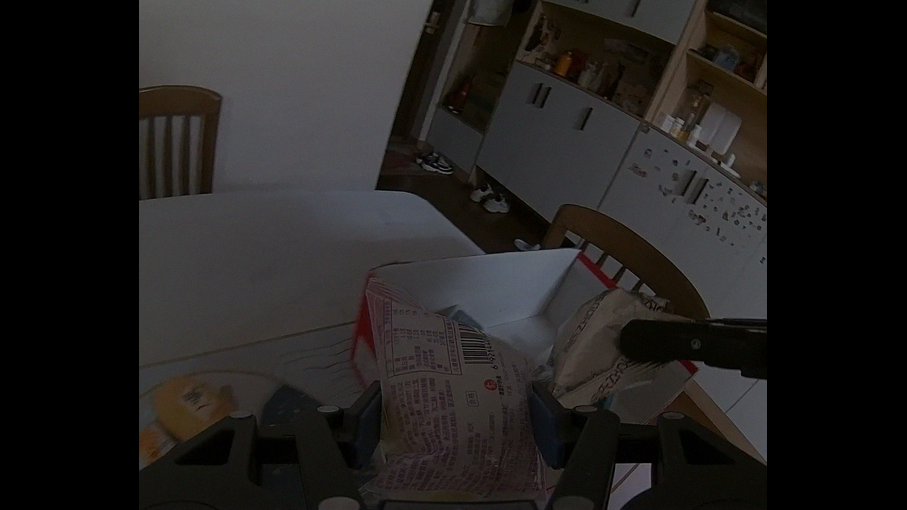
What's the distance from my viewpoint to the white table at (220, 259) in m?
0.415m

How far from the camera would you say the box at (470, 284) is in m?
0.395m

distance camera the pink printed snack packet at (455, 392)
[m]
0.130m

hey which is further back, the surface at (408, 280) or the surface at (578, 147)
The surface at (578, 147)

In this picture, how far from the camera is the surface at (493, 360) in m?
0.141m

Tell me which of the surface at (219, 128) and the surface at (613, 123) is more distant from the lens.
The surface at (613, 123)

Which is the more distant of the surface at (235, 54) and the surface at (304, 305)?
The surface at (235, 54)

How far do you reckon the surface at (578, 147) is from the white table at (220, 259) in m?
2.054m

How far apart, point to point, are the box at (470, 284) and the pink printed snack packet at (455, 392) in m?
0.266m

